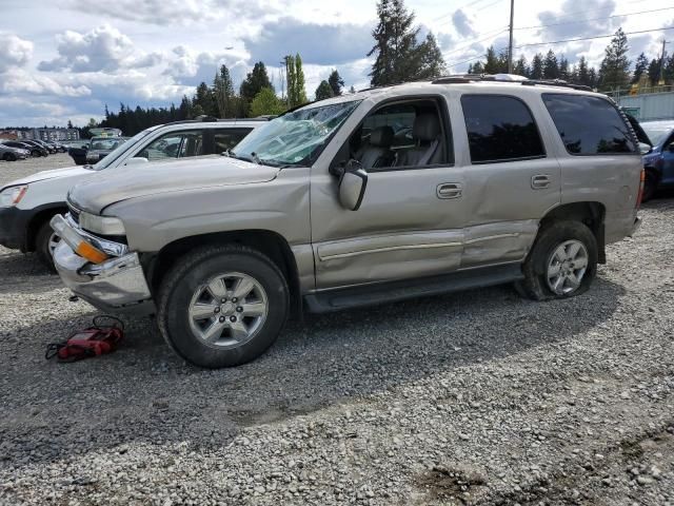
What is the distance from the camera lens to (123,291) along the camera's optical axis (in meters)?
3.55

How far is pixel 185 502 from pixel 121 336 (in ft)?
6.88

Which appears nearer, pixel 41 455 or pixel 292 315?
pixel 41 455

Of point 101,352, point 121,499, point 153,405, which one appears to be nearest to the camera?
point 121,499

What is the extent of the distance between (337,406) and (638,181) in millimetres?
3937

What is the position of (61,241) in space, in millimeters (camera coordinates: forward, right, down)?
(4191, -2141, -86)

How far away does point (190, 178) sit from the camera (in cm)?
375

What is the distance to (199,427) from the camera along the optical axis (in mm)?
3115

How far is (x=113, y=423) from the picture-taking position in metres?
3.17

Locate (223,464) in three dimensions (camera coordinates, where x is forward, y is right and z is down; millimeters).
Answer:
(2771, -582, 1085)

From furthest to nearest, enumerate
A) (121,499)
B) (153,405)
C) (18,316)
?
(18,316), (153,405), (121,499)

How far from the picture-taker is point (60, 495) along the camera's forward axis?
2.57 metres

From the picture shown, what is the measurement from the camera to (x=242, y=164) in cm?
418

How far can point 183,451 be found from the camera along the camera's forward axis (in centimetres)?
289

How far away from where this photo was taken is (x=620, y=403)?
3318mm

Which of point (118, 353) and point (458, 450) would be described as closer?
point (458, 450)

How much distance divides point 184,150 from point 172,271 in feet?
12.9

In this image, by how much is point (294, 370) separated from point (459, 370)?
1158mm

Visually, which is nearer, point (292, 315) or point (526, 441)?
point (526, 441)

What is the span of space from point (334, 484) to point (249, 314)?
153 centimetres

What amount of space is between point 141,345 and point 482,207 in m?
3.00

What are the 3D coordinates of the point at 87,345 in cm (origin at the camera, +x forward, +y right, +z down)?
(404, -187, 69)

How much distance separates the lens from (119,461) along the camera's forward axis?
282 centimetres
